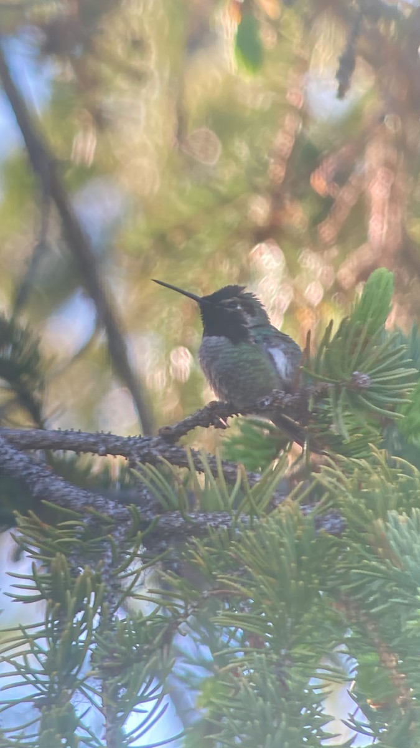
camera-to-hummingbird distance	16.1 inches
distant one of the surface at (43, 27), the surface at (254, 556)	The surface at (43, 27)
estimated depth of the surface at (356, 217)	18.3 inches
distance camera to the surface at (77, 185)	19.9 inches
true distance the surface at (356, 217) to the hummingbird at (244, 350)	3.7 inches
the surface at (254, 556) / the surface at (77, 185) distance	11.6 inches
